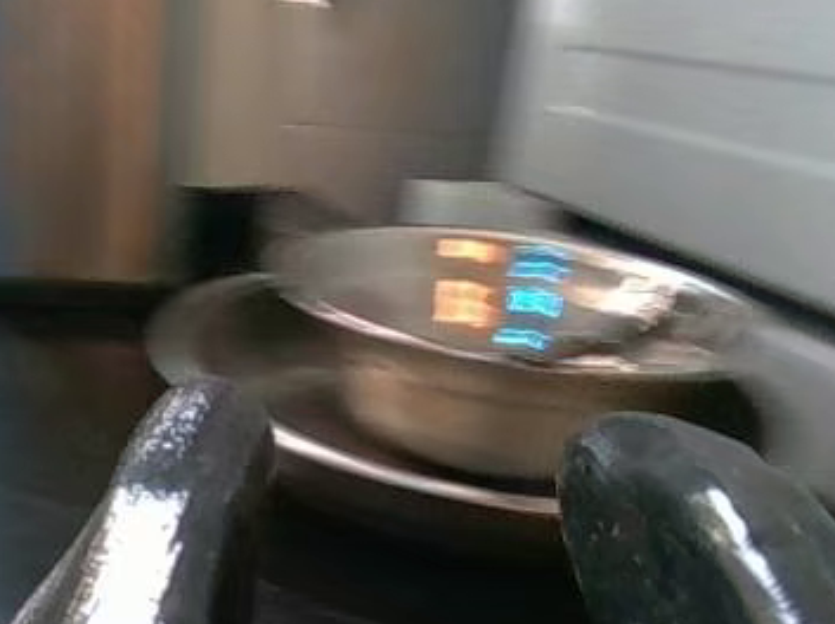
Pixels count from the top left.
Does the steel bowl @ [443, 296] have a width larger than 0.05 meters?

Yes.

depth of the steel bowl @ [443, 296]
Roughly is fine.

0.33 meters.

